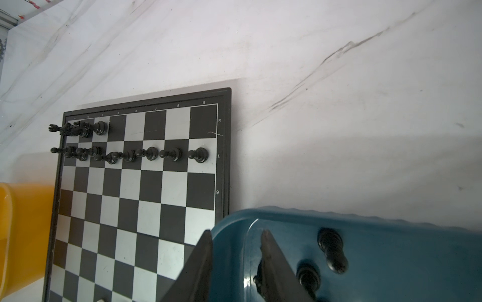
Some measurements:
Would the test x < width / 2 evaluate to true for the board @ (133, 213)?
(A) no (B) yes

B

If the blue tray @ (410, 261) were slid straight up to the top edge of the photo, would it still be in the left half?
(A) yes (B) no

B

